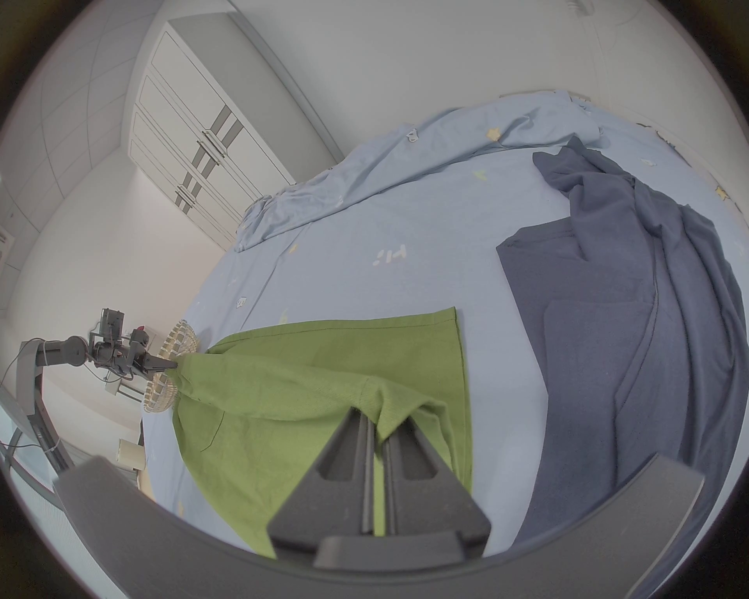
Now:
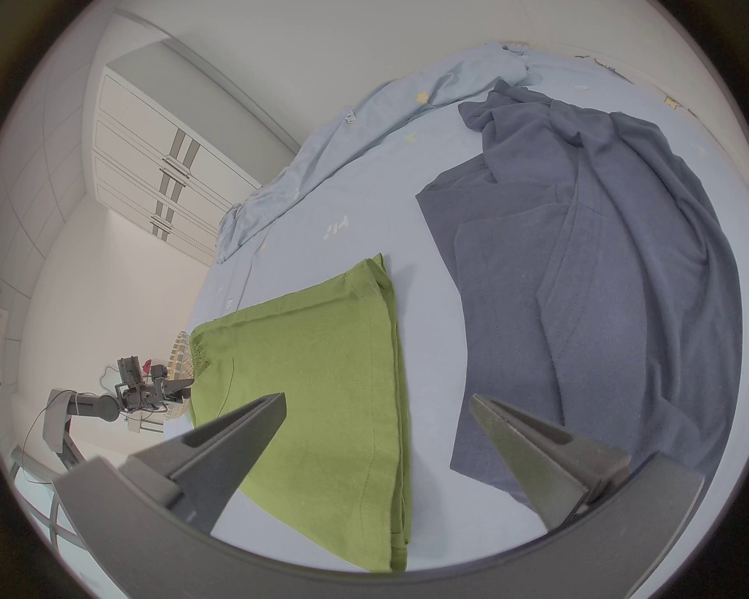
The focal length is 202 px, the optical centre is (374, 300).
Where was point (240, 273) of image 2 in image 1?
[259, 270]
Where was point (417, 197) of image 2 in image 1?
[497, 249]
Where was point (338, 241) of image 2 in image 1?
[392, 274]
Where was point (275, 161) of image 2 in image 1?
[314, 162]
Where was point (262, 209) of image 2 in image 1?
[296, 208]
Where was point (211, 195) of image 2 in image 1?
[243, 181]
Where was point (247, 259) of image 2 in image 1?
[270, 258]
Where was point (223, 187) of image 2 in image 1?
[257, 175]
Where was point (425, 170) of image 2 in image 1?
[502, 218]
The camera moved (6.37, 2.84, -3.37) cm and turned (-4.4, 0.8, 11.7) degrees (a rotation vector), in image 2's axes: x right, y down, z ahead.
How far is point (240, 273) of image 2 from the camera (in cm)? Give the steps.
Match in image 1: (259, 270)
Lens distortion: too large to triangulate
Estimated depth ≈ 54.3 cm
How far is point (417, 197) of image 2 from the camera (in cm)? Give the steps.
Match in image 1: (497, 249)
Lens distortion: too large to triangulate
Estimated depth ≈ 22.8 cm
